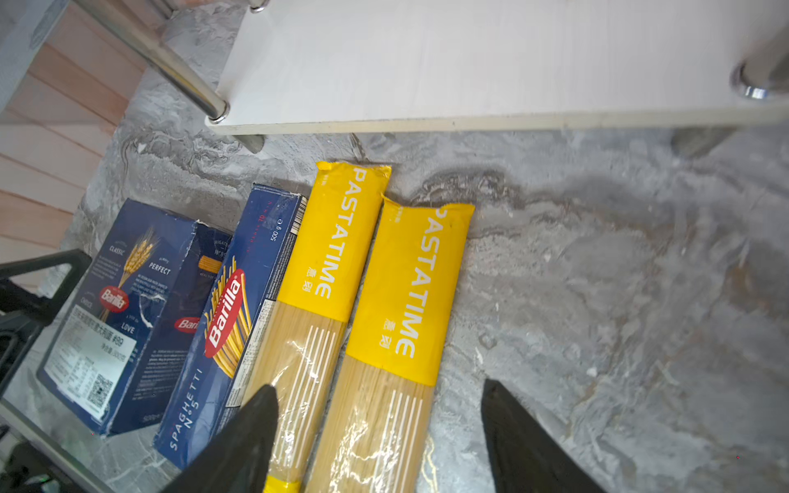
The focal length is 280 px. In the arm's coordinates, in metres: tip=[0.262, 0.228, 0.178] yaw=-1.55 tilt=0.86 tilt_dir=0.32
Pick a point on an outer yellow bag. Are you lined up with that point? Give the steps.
Outer yellow bag: at (371, 445)
Going straight down, the gripper lands at: (429, 368)
Gap right in the image: about -0.048 m
Gap up in the image: about -0.052 m
Image right, in the arm's axes = (cos(yaw), sin(yaw)) = (cos(-1.55), sin(-1.55)) = (0.021, -1.000)
Image up, in the arm's axes = (-sin(yaw), cos(yaw)) = (1.000, 0.021)
Move = gap right * image right + gap up * image up = -0.048 * (0.021, -1.000) + (-0.052) * (1.000, 0.021) = (-0.053, 0.047) m
New position = tip + move = (0.262, 0.228) + (-0.053, 0.047) = (0.209, 0.275) m
Length of the move = sqrt((-0.053)^2 + 0.047^2) = 0.071 m
Lined up (within 0.02 m)? 0.071 >= 0.02, so no
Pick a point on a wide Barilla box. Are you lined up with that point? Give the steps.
Wide Barilla box: at (111, 367)
Going straight down, the gripper lands at: (429, 368)
Gap right in the image: about -0.285 m
Gap up in the image: about 0.001 m
Image right, in the arm's axes = (cos(yaw), sin(yaw)) = (cos(-1.55), sin(-1.55)) = (0.021, -1.000)
Image up, in the arm's axes = (-sin(yaw), cos(yaw)) = (1.000, 0.021)
Move = gap right * image right + gap up * image up = -0.285 * (0.021, -1.000) + 0.001 * (1.000, 0.021) = (-0.005, 0.285) m
New position = tip + move = (0.262, 0.228) + (-0.005, 0.285) = (0.257, 0.513) m
Length of the move = sqrt((-0.005)^2 + 0.285^2) = 0.285 m
Lined up (within 0.02 m)? 0.285 >= 0.02, so no
